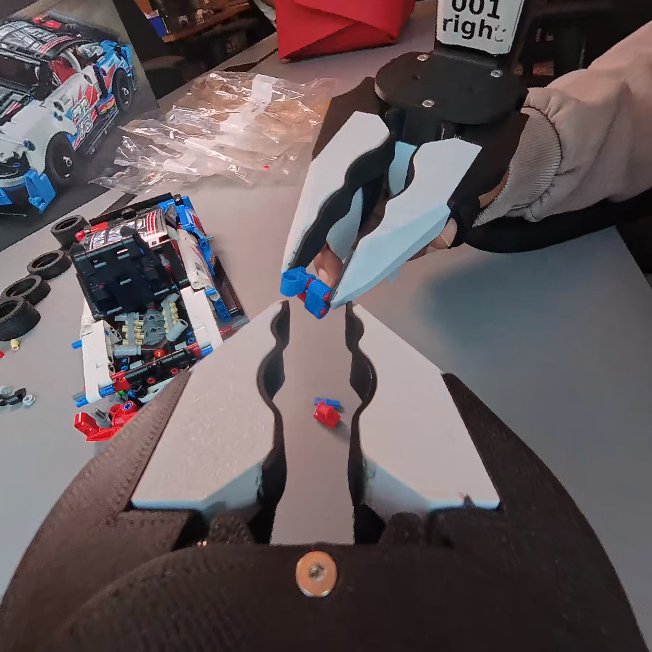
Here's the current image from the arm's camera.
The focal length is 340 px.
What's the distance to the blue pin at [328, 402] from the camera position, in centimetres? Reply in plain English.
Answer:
Relative to the camera, the blue pin at [328, 402] sits at a depth of 21.6 cm.
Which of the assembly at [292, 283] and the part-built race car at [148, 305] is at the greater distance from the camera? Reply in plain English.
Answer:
Depth comparison of the assembly at [292, 283] and the part-built race car at [148, 305]: the farther is the part-built race car.
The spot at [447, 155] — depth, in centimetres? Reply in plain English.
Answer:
In this image, the depth of the spot at [447, 155] is roughly 16.2 cm.
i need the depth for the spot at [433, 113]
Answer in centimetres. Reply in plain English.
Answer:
The spot at [433, 113] is at a depth of 17.2 cm.
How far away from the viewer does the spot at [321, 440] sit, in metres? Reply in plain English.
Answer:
In camera coordinates, the spot at [321, 440] has a depth of 0.203 m.
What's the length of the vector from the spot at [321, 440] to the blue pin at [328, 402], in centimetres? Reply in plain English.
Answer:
The blue pin at [328, 402] lies at a distance from the spot at [321, 440] of about 2.4 cm.
